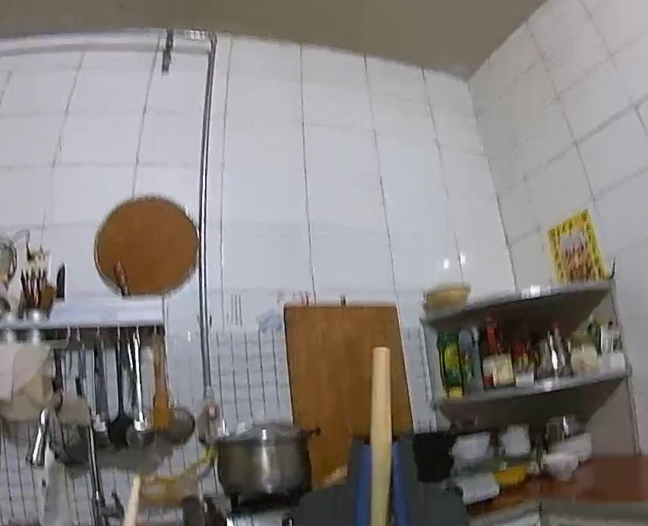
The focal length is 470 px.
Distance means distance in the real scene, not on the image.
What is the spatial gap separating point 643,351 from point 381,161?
1296 millimetres

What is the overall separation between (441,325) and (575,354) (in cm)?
51.7

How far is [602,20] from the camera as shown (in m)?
1.487

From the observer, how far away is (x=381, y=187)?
76.00 inches

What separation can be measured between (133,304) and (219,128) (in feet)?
2.532

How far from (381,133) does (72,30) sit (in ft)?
4.952

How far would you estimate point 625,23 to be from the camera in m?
1.374

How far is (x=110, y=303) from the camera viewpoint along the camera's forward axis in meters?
1.384

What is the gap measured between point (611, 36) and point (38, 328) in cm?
227.6

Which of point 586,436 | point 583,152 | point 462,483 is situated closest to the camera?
point 462,483

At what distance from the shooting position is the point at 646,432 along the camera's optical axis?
4.102 ft

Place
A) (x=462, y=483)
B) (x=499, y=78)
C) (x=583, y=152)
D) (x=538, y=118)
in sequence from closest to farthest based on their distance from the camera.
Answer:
(x=462, y=483) < (x=583, y=152) < (x=538, y=118) < (x=499, y=78)

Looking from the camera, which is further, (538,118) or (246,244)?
(538,118)

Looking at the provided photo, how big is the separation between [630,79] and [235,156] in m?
1.526

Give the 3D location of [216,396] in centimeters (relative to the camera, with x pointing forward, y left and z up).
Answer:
(142.2, 34.7, -41.4)

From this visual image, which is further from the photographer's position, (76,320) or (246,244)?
(246,244)

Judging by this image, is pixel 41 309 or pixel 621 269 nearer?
pixel 41 309

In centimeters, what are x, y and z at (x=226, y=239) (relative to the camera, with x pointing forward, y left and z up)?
(162.2, 34.3, 8.7)

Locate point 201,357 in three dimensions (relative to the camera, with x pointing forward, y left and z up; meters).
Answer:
(1.444, 0.395, -0.291)

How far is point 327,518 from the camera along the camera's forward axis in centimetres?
8.1

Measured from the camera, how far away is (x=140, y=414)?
4.030ft

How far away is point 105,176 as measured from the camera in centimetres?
155.8

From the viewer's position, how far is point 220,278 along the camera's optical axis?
156.6 cm
